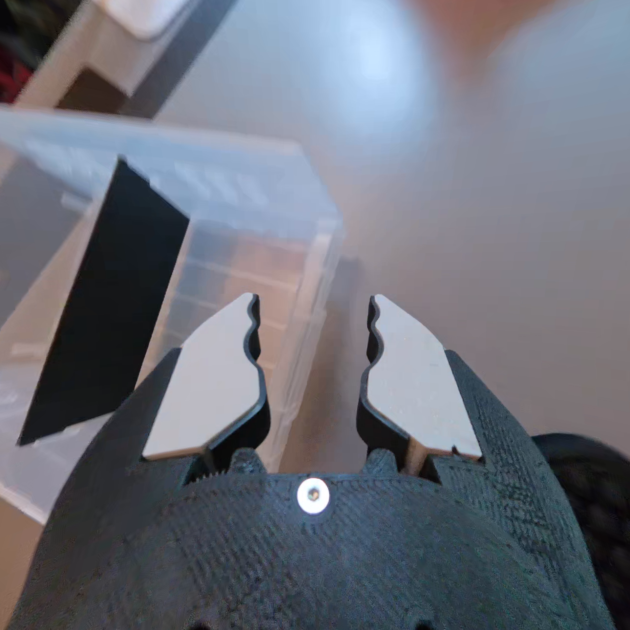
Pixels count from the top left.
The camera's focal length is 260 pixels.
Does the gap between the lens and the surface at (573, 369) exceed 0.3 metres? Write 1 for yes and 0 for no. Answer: 0
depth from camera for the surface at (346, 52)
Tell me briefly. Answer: The depth at the surface at (346, 52) is 0.237 metres.
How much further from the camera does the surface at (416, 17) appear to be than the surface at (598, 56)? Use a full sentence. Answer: Behind the surface at (598, 56), at a greater camera distance, sits the surface at (416, 17), by 0.035 metres.
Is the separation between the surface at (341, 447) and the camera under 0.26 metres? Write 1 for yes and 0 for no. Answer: 1
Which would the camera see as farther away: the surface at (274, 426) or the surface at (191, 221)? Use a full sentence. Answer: Seen from the camera, of the surface at (274, 426) and the surface at (191, 221) the further one is the surface at (191, 221).
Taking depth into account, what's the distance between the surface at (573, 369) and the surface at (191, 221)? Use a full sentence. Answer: Measured in 3D, the distance from the surface at (573, 369) to the surface at (191, 221) is 0.325 metres.
